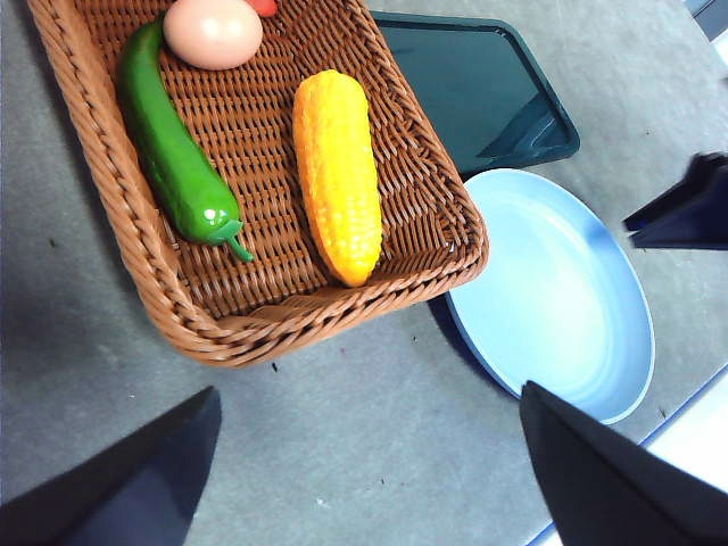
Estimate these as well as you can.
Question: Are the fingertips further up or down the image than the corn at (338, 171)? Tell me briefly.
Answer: In the image, the fingertips appear further down.

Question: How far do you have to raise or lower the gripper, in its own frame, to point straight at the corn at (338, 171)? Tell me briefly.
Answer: Shift 0.024 m up.

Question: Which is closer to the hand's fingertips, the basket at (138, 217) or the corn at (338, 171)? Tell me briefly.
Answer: Closer one's the basket.

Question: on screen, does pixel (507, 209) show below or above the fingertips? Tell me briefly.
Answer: Pixel (507, 209) appears above the fingertips in the image.

